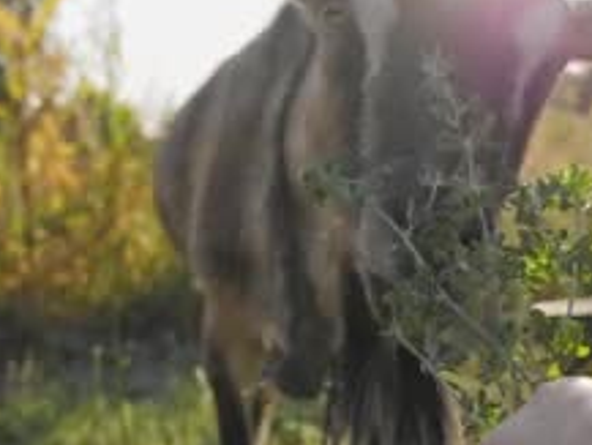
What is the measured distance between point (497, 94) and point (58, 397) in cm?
388

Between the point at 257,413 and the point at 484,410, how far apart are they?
11.3 feet

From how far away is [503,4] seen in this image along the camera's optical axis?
2.71 m

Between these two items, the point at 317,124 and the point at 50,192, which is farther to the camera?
the point at 50,192

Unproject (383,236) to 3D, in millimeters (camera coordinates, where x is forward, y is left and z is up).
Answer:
(2275, -152, -24)

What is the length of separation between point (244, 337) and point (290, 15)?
97cm

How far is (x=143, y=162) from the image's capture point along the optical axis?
24.5ft

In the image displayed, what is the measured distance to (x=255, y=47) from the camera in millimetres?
4030

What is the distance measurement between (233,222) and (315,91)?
78cm

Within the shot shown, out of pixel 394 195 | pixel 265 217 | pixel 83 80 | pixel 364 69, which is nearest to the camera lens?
pixel 394 195

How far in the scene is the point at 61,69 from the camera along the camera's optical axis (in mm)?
7042

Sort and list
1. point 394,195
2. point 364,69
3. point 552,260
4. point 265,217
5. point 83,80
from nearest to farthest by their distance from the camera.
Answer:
point 552,260, point 394,195, point 364,69, point 265,217, point 83,80

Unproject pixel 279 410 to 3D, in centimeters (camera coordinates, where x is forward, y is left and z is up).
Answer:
(611, 8, -89)

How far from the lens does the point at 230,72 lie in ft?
13.6

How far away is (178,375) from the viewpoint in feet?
21.9

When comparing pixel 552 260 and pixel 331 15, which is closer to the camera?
pixel 552 260

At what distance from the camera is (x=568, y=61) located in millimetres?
2987

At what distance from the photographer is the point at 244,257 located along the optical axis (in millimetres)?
3779

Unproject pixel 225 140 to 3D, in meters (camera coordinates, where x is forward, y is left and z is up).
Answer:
(3.88, 0.21, 0.24)

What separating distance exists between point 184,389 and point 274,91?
298cm

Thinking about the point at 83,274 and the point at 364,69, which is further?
the point at 83,274

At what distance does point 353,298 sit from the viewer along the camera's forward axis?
3.19 metres

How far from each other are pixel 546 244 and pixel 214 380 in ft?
8.93
